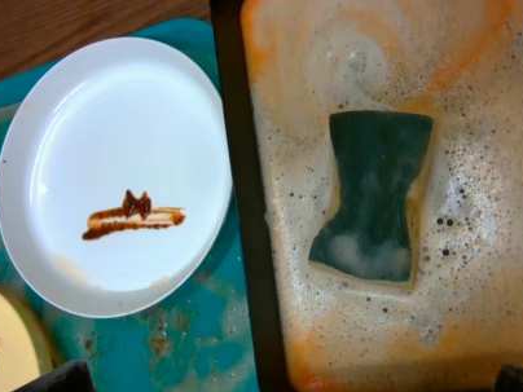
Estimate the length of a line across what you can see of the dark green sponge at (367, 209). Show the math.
True size ≈ 8.6 cm
Edge pixels: (359, 276), (381, 111)
Apparent size = √((381 - 359)² + (276 - 111)²) = 166 px
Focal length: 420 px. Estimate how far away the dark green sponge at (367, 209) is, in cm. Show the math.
Depth = focal length · true size / apparent size = 420 · 8.6 / 166 = 21.8 cm
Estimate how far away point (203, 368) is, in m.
0.267
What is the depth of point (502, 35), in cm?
22.5
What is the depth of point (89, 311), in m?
0.278
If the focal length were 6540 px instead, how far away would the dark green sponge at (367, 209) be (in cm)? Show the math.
Depth = focal length · true size / apparent size = 6540 · 8.6 / 166 = 338.8 cm
